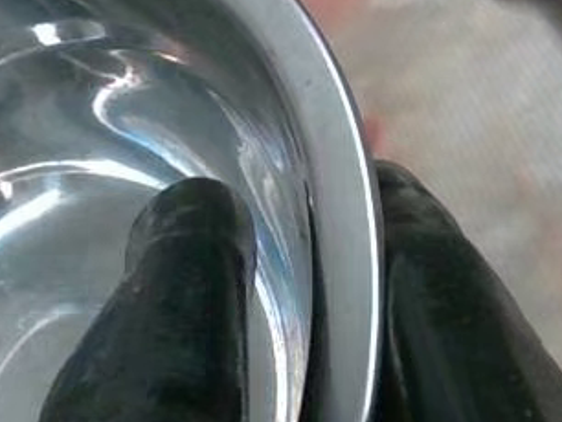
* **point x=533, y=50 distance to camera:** 13.7 cm
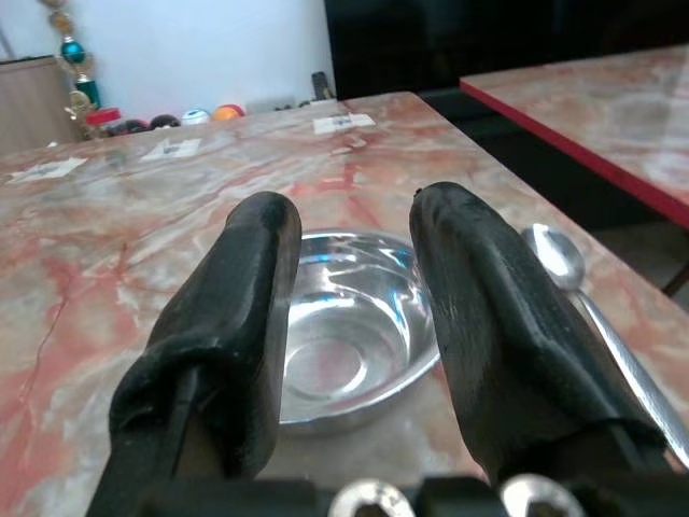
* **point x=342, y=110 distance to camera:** 84.6 cm
